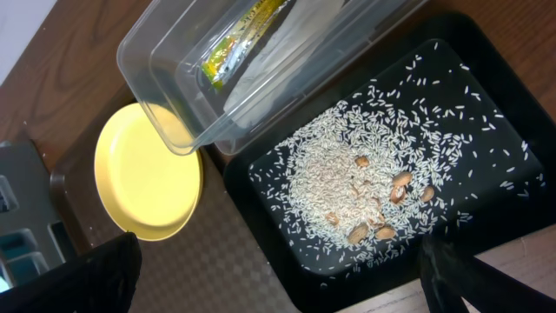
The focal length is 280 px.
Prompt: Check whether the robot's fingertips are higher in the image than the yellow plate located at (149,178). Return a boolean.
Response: False.

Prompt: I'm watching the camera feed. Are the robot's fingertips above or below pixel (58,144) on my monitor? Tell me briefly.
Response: The robot's fingertips appear below pixel (58,144) in the frame.

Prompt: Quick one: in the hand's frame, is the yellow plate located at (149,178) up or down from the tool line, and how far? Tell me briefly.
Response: It's 12.3 centimetres down.

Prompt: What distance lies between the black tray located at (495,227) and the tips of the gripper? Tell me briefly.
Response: 25.1 centimetres, roughly.

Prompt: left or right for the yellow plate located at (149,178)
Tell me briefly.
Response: Left, that's it.

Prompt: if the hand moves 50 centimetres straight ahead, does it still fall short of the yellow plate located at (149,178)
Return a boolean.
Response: False

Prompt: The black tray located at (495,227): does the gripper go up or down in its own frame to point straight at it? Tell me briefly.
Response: You'd move down.

